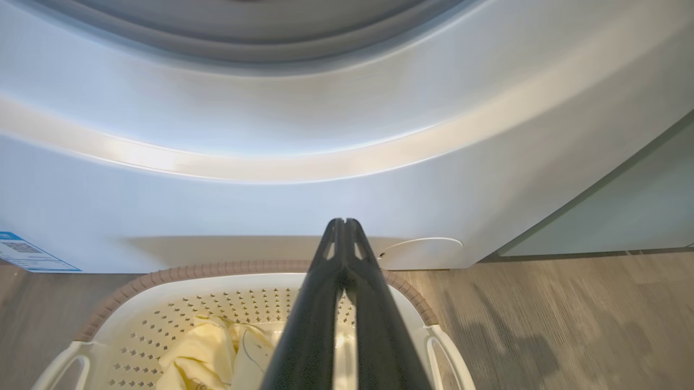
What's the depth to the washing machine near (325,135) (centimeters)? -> 17.6 centimeters
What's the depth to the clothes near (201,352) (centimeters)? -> 26.4 centimeters
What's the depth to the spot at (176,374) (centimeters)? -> 24.9 centimeters
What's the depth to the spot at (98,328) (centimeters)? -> 19.6 centimeters
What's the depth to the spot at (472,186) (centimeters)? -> 20.9 centimeters
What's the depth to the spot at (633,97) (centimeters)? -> 14.3 centimeters
